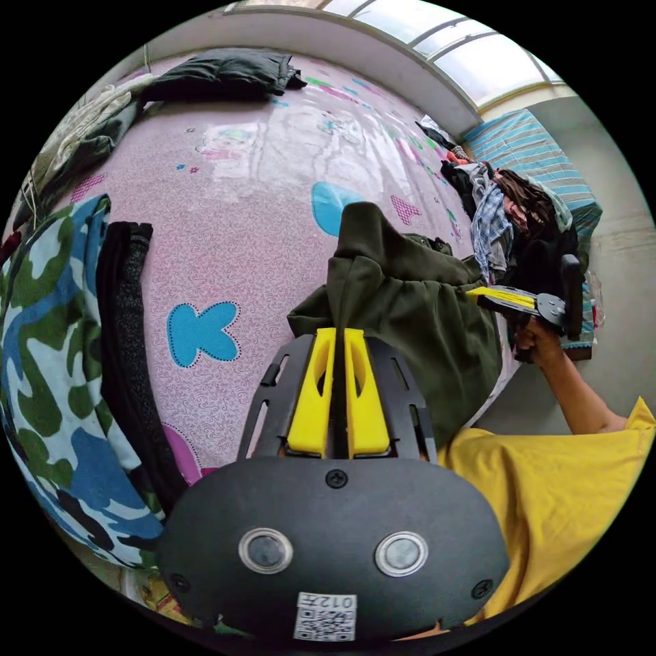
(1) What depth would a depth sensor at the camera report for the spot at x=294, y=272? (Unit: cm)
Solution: About 29.2 centimetres
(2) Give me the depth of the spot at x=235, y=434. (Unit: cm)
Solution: About 22.5 centimetres
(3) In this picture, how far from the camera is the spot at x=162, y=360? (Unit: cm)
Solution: About 19.4 centimetres
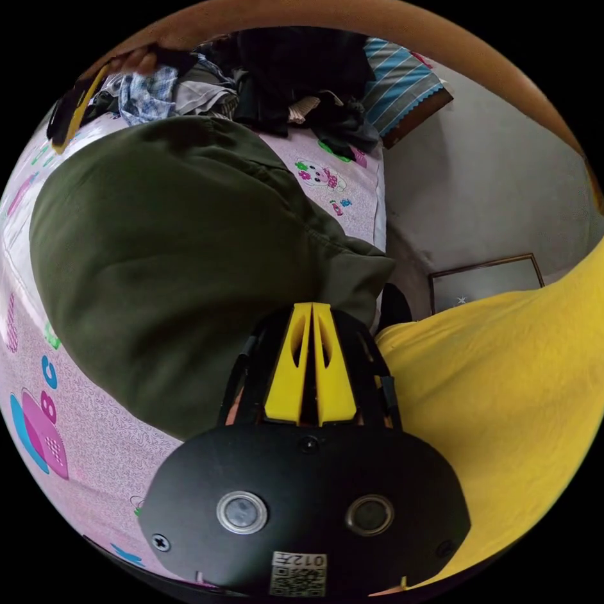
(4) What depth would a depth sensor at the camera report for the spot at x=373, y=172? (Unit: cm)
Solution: About 59.3 centimetres
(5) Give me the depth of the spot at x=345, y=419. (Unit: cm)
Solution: About 5.8 centimetres
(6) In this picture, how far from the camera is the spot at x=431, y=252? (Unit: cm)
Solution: About 211.2 centimetres
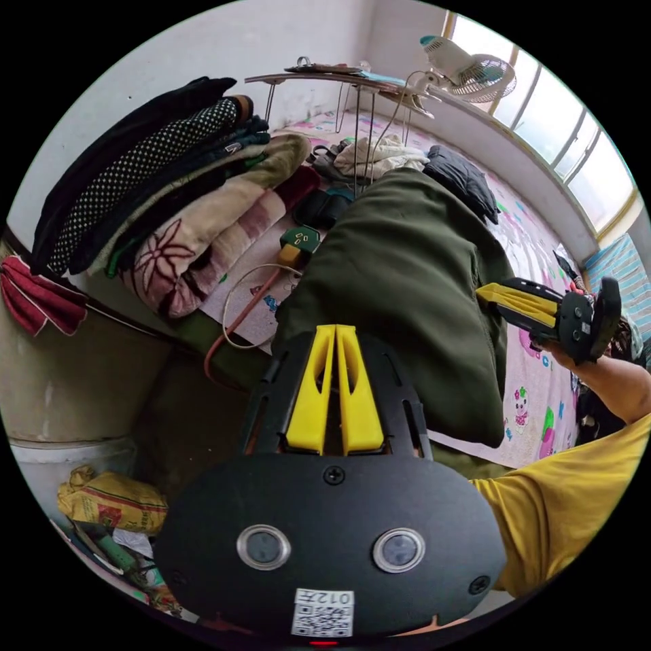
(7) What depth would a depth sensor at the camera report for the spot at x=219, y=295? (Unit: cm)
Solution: About 38.3 centimetres
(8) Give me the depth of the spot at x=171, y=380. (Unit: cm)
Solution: About 100.8 centimetres
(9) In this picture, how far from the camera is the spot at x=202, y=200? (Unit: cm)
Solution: About 26.2 centimetres
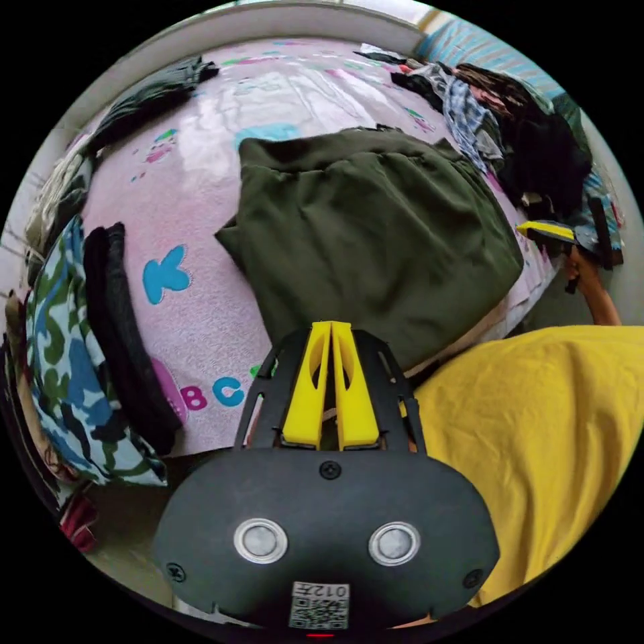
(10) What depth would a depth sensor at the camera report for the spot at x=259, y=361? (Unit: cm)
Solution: About 27.2 centimetres
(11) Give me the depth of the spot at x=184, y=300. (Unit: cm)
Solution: About 25.0 centimetres
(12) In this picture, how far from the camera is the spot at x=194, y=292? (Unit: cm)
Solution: About 25.4 centimetres
